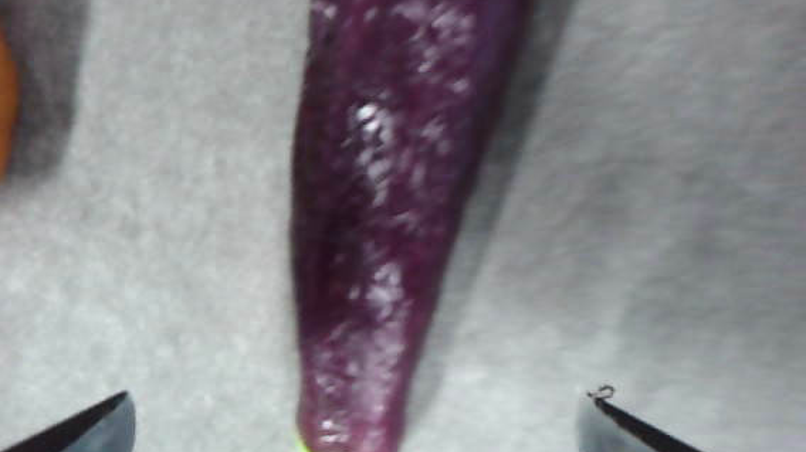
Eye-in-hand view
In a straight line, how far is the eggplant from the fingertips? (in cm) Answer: 7.5 centimetres
